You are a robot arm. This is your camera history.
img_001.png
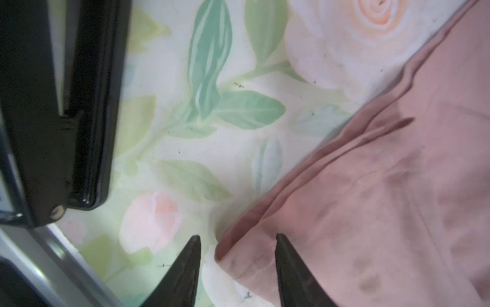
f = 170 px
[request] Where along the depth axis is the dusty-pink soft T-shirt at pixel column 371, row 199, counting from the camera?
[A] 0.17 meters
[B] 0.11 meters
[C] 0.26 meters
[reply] [B] 0.11 meters
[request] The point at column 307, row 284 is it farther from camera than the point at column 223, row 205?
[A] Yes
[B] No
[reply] [B] No
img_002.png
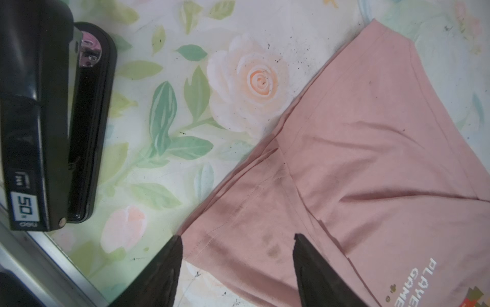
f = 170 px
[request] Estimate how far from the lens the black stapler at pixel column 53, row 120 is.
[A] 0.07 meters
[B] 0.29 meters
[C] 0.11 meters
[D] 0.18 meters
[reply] [C] 0.11 meters
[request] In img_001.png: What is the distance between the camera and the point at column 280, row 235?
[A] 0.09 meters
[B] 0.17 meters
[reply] [A] 0.09 meters
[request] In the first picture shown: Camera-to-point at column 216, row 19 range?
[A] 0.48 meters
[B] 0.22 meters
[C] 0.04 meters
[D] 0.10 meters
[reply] [D] 0.10 meters
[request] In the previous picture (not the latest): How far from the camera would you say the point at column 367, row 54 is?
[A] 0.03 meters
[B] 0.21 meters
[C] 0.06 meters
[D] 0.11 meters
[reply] [D] 0.11 meters
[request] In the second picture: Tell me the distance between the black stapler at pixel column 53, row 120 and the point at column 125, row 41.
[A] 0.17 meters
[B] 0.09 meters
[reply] [B] 0.09 meters
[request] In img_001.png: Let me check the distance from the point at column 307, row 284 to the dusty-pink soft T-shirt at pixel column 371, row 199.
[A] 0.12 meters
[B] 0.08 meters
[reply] [B] 0.08 meters
